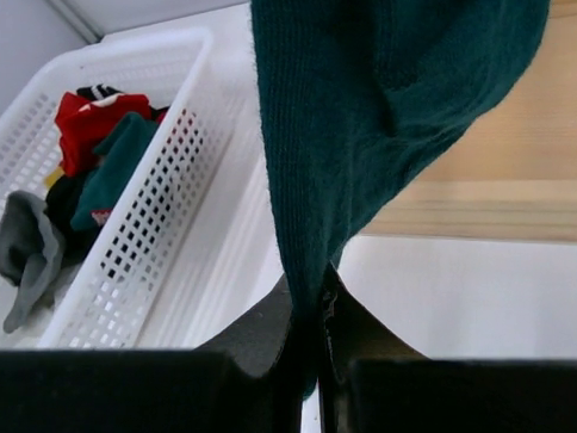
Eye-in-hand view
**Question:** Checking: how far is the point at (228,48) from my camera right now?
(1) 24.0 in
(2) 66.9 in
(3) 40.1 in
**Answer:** 1

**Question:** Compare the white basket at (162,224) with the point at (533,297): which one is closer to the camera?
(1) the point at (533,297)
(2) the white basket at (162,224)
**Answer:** 1

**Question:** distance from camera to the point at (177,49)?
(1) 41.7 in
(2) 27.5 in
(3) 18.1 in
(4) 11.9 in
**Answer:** 3

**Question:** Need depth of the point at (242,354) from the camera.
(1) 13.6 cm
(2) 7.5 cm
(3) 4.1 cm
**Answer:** 2

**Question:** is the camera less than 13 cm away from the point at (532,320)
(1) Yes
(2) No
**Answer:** 2

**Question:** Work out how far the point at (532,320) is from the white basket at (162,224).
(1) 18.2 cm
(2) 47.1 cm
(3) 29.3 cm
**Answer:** 3

